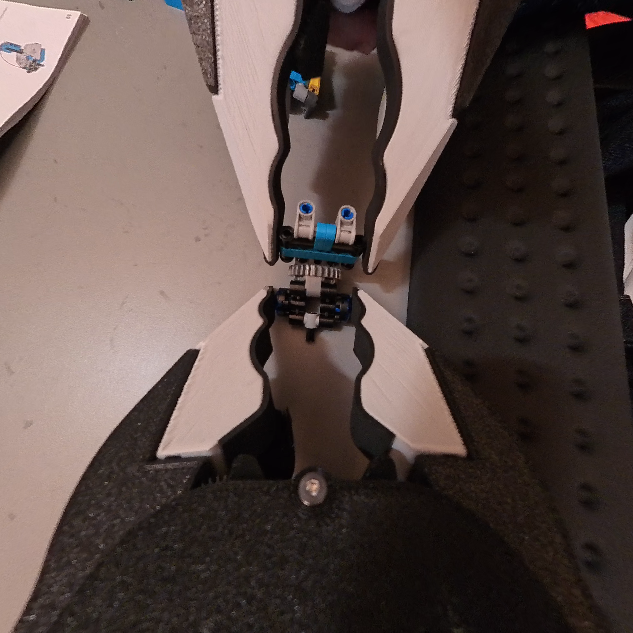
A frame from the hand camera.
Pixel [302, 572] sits 1.6 in from the camera.
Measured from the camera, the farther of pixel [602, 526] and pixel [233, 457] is pixel [602, 526].
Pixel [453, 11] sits 3.0 in from the camera.
